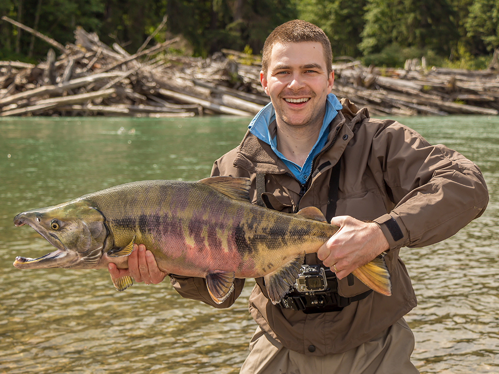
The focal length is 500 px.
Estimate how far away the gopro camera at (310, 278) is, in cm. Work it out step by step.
Edges: (295, 284), (327, 284)
Real size ≈ 18.3 cm
Size in pixels = 327 - 295 = 32 px
Depth = focal length · real size / size in pixels = 500 · 18.3 / 32 = 285.9 cm
